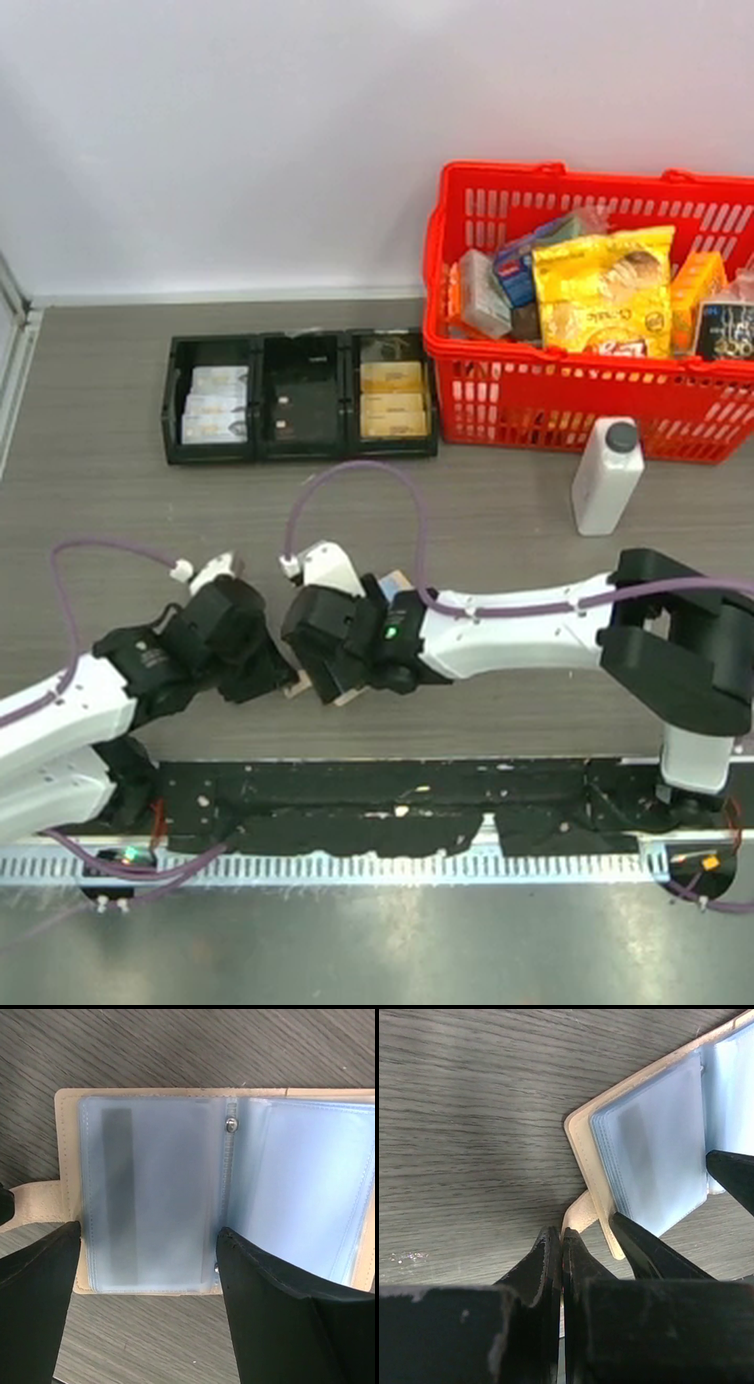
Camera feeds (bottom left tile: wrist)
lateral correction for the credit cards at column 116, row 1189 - Left.
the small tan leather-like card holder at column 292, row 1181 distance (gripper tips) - 7 cm.
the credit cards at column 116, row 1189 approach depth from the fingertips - 1 cm.
